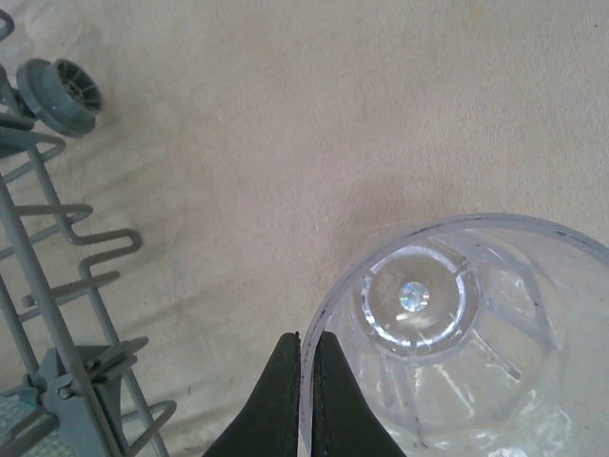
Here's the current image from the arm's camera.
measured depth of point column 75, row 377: 4.3 in.
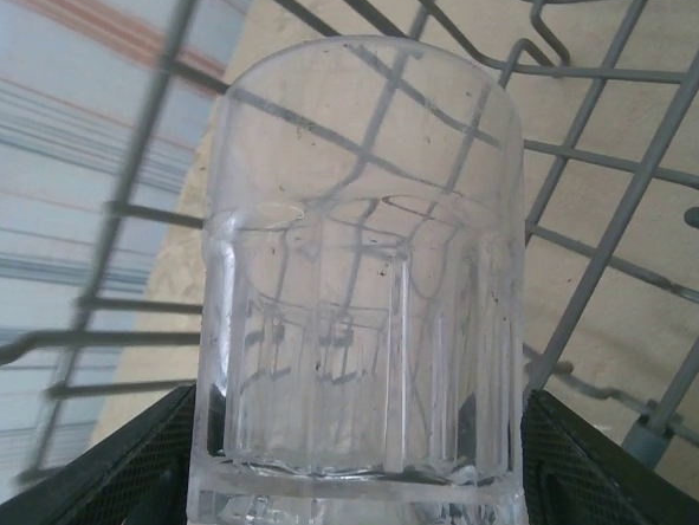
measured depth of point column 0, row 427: 18.6 in.
